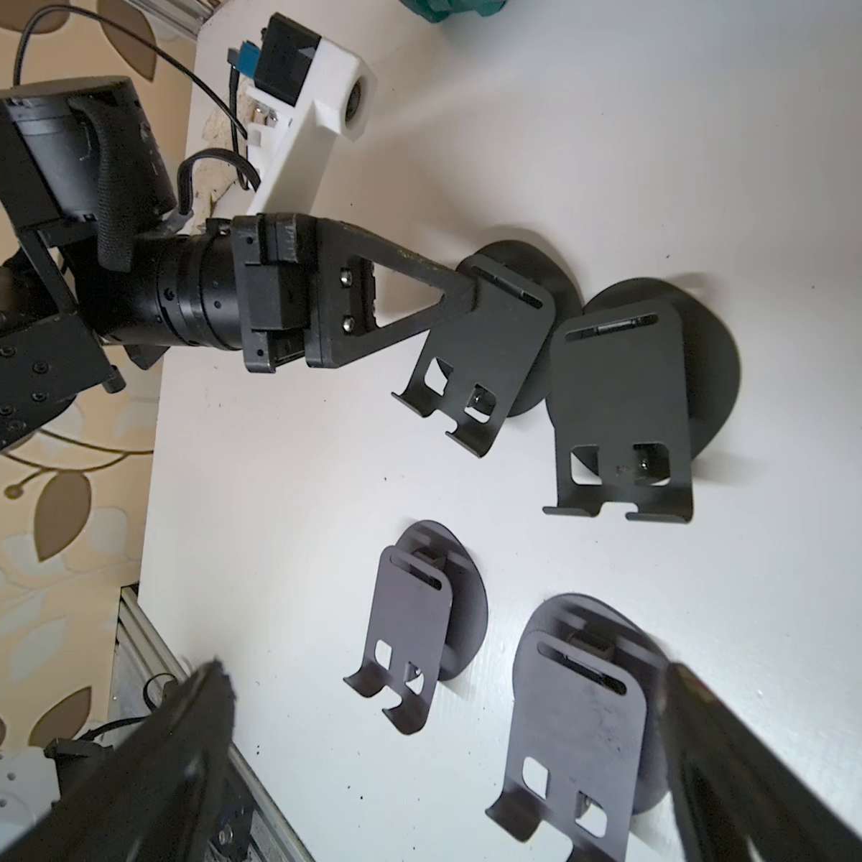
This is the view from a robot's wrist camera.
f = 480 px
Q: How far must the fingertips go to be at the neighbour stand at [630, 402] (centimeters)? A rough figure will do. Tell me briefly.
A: Measured at the fingertips, my distance to the neighbour stand at [630, 402] is 15 cm.
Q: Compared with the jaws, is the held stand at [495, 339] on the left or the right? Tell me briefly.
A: To line up with the held stand at [495, 339], the gripper must shift right.
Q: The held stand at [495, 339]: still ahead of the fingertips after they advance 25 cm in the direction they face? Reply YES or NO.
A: NO
